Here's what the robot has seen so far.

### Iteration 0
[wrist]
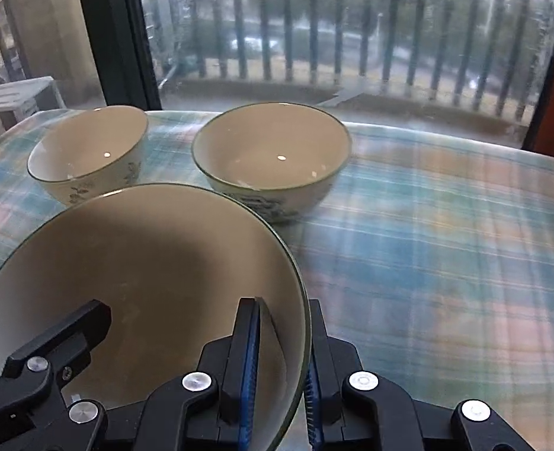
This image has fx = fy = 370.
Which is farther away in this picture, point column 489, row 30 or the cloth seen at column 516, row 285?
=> point column 489, row 30

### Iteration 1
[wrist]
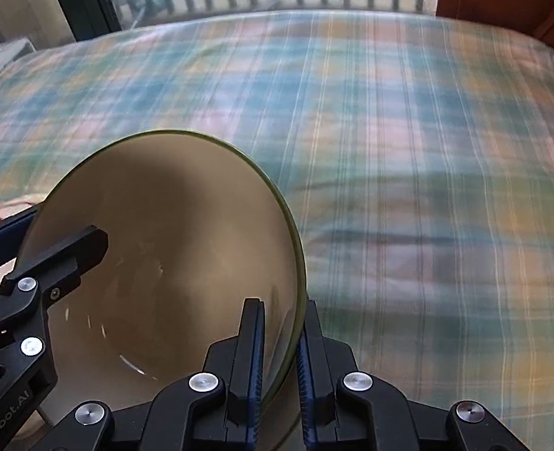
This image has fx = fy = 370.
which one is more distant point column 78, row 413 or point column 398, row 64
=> point column 398, row 64
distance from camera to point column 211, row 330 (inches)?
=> 5.6 inches
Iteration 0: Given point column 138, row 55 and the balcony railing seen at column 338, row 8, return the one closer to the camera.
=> the balcony railing seen at column 338, row 8
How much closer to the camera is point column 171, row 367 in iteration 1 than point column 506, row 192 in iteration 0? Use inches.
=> 7.1 inches
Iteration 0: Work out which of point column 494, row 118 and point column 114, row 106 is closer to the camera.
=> point column 114, row 106
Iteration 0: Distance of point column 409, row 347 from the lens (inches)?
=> 9.0 inches
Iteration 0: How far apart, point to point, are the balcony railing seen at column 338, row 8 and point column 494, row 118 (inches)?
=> 12.1 inches
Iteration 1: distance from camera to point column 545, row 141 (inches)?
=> 11.6 inches
